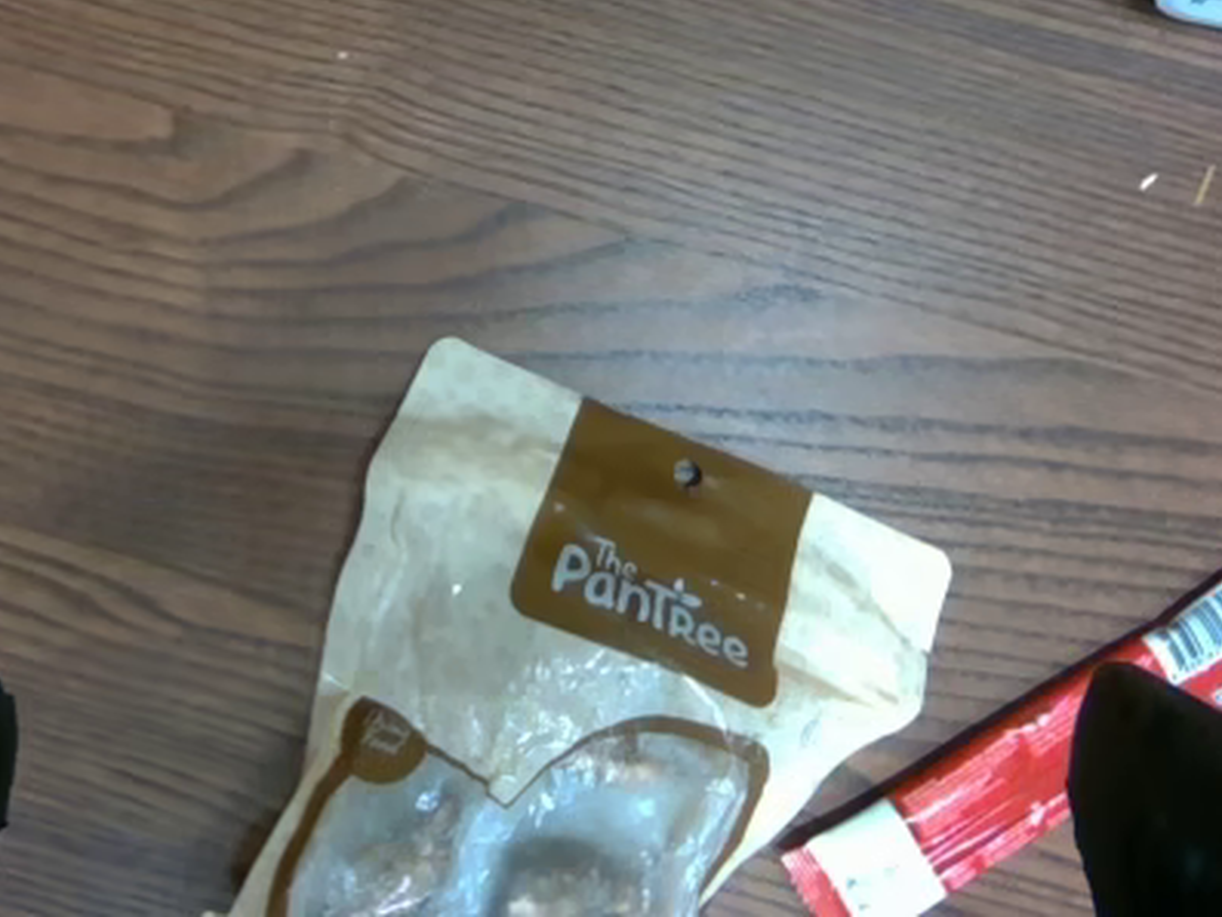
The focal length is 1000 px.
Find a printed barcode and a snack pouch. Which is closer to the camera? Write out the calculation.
Printed barcode: pixel (1214, 626), depth: about 27.4 cm
Snack pouch: pixel (632, 626), depth: about 24.3 cm
Compare the depths: 24.3 < 27.4
Answer: snack pouch
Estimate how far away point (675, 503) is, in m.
0.267
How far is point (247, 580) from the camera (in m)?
0.273
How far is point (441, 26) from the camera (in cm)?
28.7
